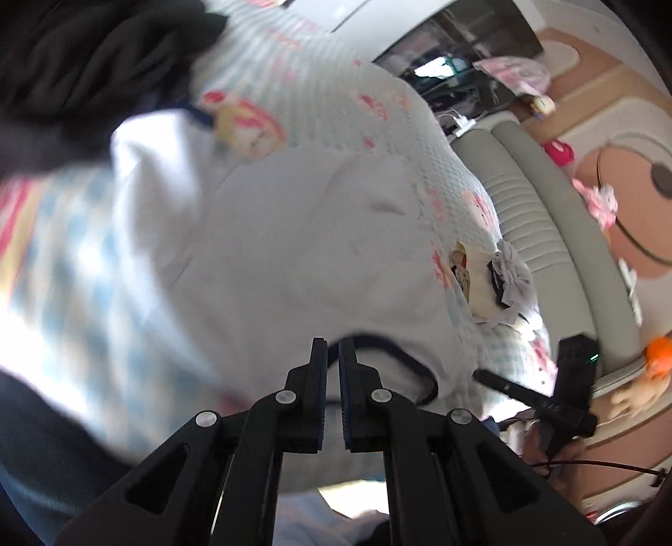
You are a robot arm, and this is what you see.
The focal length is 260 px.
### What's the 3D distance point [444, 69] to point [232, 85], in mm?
Approximately 2079 mm

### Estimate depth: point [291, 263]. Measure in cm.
Approximately 22.6 cm

